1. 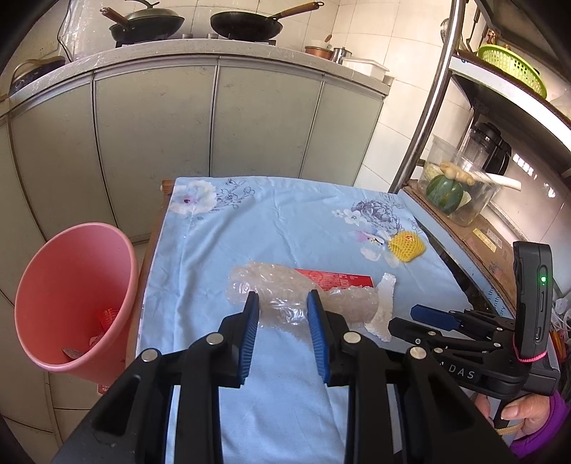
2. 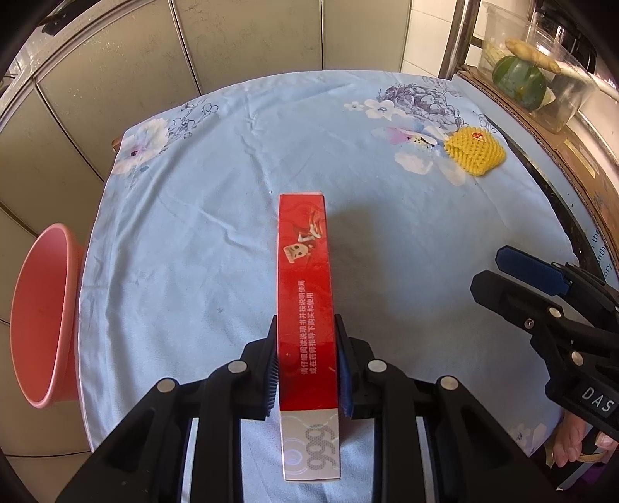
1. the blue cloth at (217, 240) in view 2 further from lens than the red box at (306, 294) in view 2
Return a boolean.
True
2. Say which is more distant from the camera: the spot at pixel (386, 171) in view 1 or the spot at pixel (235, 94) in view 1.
The spot at pixel (386, 171) in view 1.
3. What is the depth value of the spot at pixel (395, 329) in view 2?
13.1 centimetres.
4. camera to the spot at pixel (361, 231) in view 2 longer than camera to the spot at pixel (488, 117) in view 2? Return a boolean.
False
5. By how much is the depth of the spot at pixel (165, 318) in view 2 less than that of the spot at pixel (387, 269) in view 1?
17.9 centimetres.
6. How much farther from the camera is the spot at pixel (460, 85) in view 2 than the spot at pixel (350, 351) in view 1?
17.8 centimetres.
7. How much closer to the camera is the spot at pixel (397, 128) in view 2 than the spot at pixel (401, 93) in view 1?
52.0 centimetres.
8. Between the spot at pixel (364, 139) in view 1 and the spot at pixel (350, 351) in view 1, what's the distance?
110.4 centimetres.
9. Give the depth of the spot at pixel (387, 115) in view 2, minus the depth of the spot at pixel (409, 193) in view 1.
-25.8 centimetres.
